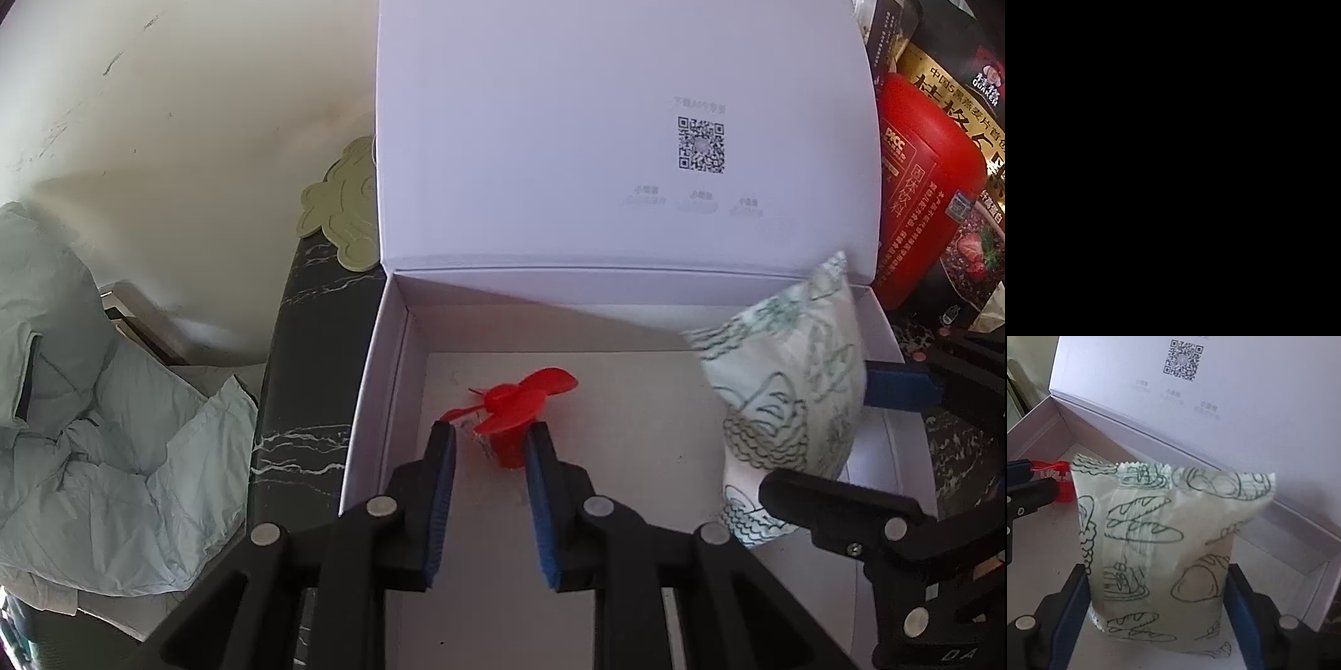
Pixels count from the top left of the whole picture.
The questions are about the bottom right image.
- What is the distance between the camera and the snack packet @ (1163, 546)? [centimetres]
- 9.5 cm
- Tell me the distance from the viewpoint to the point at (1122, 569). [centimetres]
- 9.7 cm
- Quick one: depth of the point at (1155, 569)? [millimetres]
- 96 mm
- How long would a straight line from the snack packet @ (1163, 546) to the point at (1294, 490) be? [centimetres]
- 6.4 cm
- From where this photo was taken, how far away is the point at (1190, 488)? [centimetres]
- 9.9 cm
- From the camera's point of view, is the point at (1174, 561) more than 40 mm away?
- Yes
